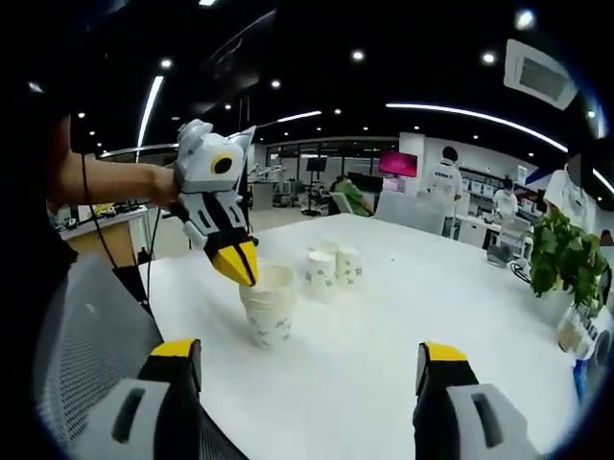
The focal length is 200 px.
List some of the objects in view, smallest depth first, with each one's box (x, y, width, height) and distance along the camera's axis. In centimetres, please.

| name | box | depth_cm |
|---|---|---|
| white paper cup | [239, 264, 57, 85] | 22.0 |
| white paper cup | [305, 251, 32, 51] | 37.1 |
| white paper cup | [336, 247, 27, 42] | 40.4 |
| gray mesh chair | [407, 194, 38, 42] | 103.7 |
| gray mesh chair | [375, 190, 34, 36] | 117.8 |
| gray mesh chair | [330, 192, 24, 22] | 210.4 |
| pink display screen | [379, 151, 38, 26] | 265.7 |
| black monitor | [306, 157, 21, 15] | 449.7 |
| black monitor | [346, 172, 37, 22] | 461.3 |

